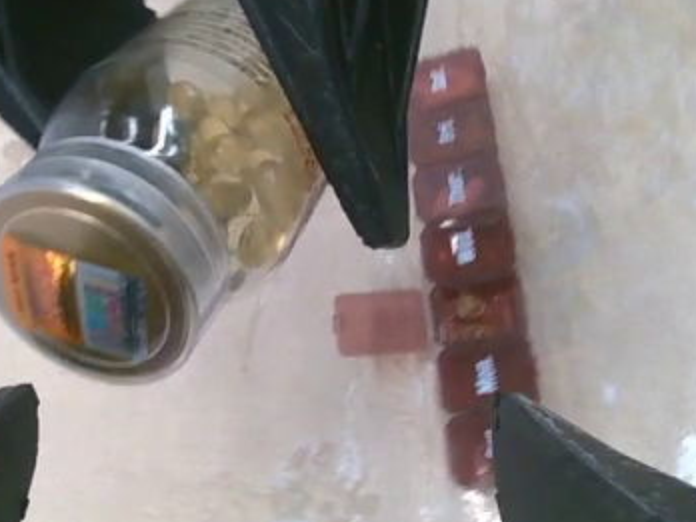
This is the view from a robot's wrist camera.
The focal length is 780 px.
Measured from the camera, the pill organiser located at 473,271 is 33.3 centimetres away.
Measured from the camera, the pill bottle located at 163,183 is 11.4 centimetres away.
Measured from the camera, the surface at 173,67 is 13.3 centimetres away.
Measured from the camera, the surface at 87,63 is 16.8 centimetres away.
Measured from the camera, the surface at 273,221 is 14.0 centimetres away.
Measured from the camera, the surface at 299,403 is 36.3 centimetres away.
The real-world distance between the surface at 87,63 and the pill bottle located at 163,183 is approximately 6.9 centimetres.
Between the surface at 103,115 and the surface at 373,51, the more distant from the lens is the surface at 373,51.
